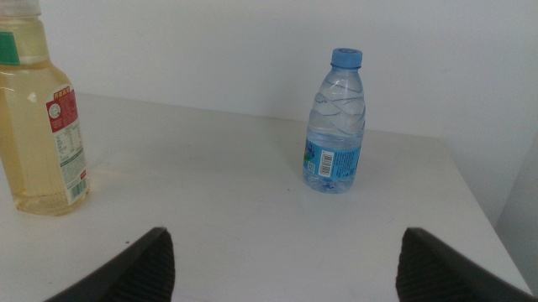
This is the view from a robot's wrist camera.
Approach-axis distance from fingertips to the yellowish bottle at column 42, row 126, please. 22.1 centimetres
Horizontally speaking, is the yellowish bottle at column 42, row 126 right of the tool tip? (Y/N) N
